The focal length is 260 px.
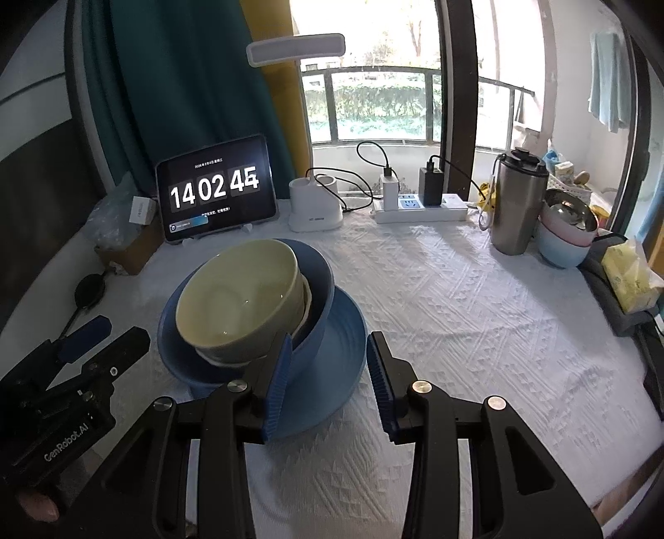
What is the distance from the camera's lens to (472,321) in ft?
0.899

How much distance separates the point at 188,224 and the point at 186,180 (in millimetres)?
93

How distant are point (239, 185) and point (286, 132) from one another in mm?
139

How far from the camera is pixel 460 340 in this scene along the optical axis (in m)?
0.258

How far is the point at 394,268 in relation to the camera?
365mm

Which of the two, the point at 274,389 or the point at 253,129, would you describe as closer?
the point at 274,389

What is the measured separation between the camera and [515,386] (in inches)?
7.80

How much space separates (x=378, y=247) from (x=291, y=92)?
0.325 m

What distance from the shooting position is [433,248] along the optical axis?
15.31 inches

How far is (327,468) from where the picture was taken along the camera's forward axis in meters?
0.175

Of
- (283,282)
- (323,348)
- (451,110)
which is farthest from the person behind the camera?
(451,110)

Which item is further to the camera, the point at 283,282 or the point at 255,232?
the point at 255,232

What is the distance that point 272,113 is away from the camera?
403 mm

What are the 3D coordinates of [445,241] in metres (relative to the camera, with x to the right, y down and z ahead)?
(0.199, -0.048, 0.399)

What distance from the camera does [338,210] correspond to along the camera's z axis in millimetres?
479

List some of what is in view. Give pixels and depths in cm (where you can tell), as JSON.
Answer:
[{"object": "lighter blue plate", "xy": [340, 332], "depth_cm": 25.4}, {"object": "white cloth", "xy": [477, 332], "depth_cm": 26.0}, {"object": "blue bowl", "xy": [319, 299]}, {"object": "pale yellow-green bowl", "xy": [242, 290], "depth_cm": 24.1}]

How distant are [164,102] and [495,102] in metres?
2.285

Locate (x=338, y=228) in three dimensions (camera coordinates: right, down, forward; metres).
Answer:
(0.018, -0.077, 0.460)
